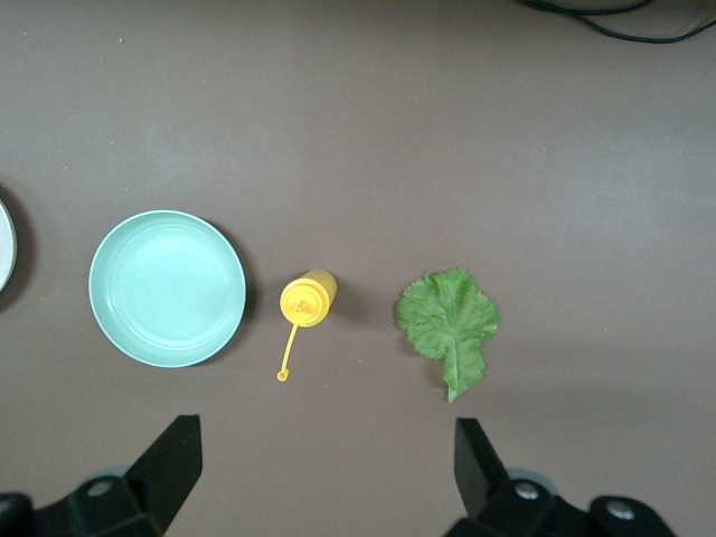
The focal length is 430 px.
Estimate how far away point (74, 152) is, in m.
0.551
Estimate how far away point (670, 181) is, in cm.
53.4
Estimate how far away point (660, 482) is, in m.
0.572
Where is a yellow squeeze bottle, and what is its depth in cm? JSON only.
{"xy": [307, 297], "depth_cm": 40.7}
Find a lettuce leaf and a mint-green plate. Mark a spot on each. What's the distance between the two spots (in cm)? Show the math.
Lettuce leaf: at (445, 316), depth ≈ 55.1 cm
Mint-green plate: at (168, 282), depth ≈ 55.7 cm
Gap in the image plane ≈ 35.9 cm
Depth gap = 55.7 - 55.1 = 0.6 cm
Distance = sqrt(gap in the image plane^2 + depth gap^2) = sqrt(35.9^2 + 0.6^2) = 35.9 cm
